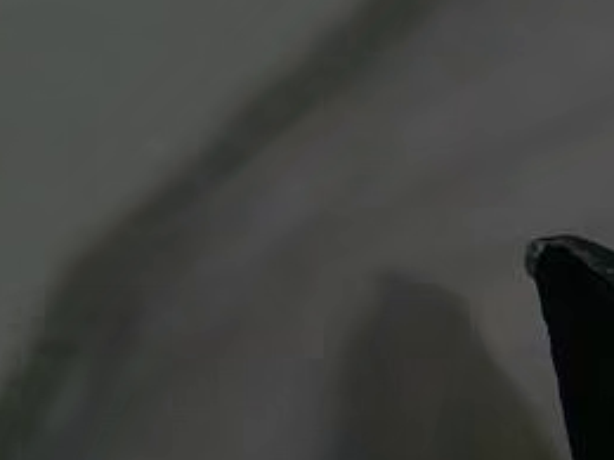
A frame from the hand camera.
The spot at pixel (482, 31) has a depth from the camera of 18.5 cm.
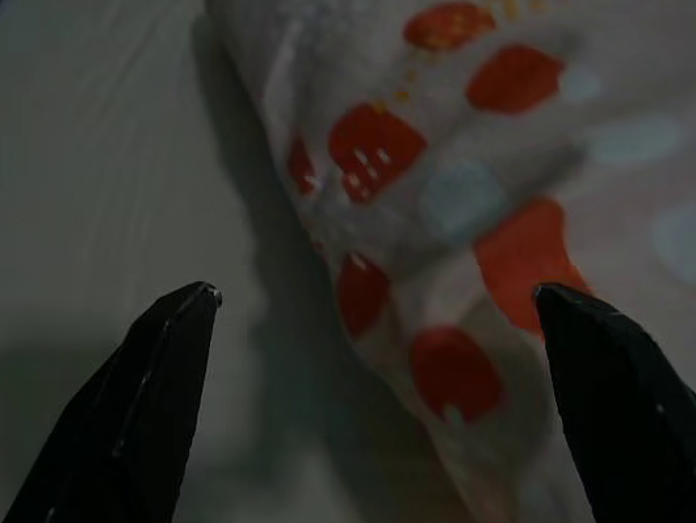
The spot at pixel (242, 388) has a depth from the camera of 22.2 cm.
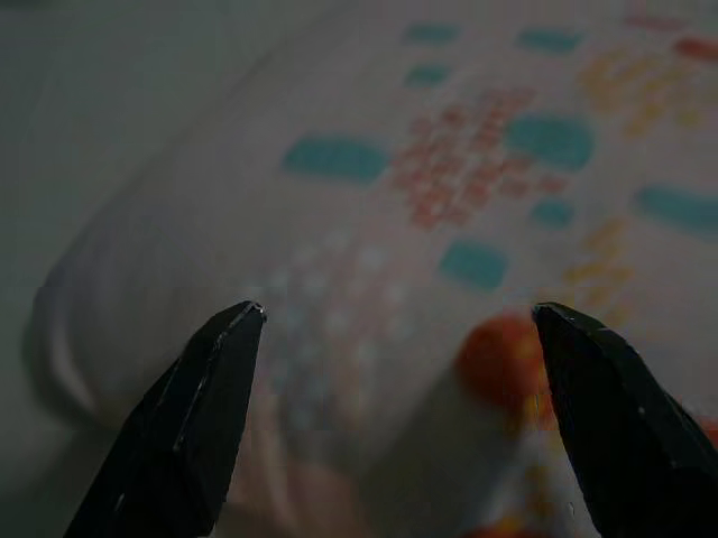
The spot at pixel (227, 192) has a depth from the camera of 16.2 cm.
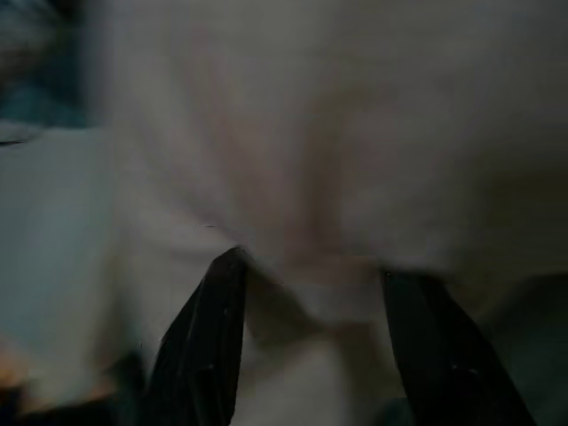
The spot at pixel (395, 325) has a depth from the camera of 8.7 cm.
